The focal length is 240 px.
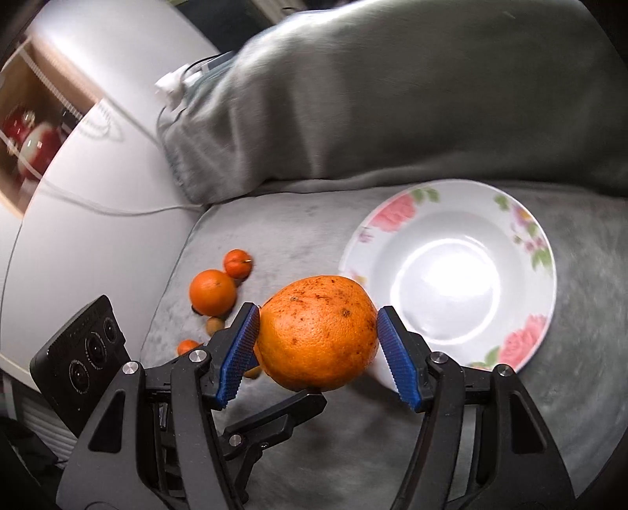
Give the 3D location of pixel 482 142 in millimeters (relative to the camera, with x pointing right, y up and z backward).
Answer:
(159, 100, -173)

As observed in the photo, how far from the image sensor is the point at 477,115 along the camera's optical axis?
0.492 ft

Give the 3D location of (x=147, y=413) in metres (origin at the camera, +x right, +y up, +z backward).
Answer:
(-0.055, -0.054, -0.050)

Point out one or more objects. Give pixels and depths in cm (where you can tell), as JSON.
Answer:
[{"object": "white wall", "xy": [79, 235]}, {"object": "bunched grey blanket", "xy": [393, 98], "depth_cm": 17.2}, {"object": "small tangerine", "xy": [236, 264], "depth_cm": 31.5}]

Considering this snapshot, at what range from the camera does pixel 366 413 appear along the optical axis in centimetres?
16.0

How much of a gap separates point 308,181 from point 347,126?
140mm

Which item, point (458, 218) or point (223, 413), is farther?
point (223, 413)

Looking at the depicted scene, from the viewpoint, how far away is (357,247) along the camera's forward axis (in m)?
0.22

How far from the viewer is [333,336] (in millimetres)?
106

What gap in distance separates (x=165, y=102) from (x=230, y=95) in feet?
0.70

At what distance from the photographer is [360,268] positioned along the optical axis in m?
0.21

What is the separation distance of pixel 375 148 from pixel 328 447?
296 mm

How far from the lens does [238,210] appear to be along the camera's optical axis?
1.425ft

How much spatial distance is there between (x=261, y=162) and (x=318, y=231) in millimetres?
134

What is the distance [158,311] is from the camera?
0.43 m

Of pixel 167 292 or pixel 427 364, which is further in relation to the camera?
pixel 167 292

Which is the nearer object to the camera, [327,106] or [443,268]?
[443,268]

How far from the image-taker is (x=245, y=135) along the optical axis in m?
0.28
